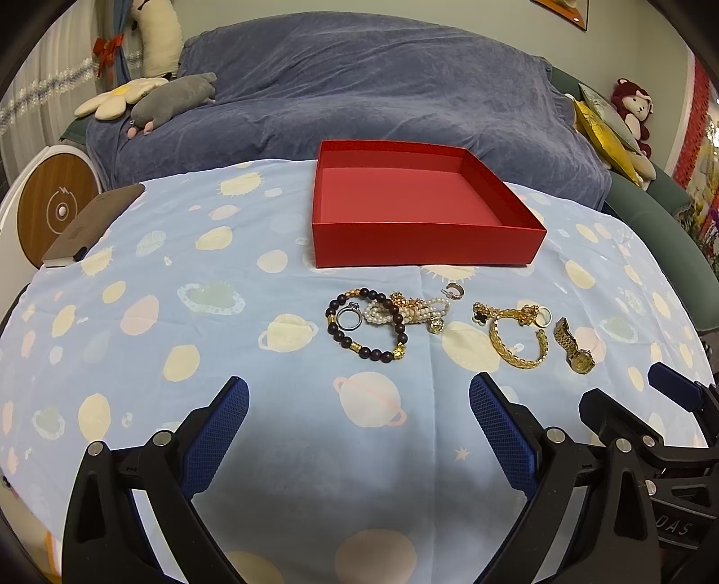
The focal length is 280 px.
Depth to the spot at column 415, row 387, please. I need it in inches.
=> 7.3 inches.
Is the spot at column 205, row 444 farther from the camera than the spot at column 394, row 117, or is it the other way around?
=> The spot at column 394, row 117.
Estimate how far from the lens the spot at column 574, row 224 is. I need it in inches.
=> 14.9 inches.
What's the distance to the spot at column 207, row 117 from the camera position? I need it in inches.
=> 28.3 inches.
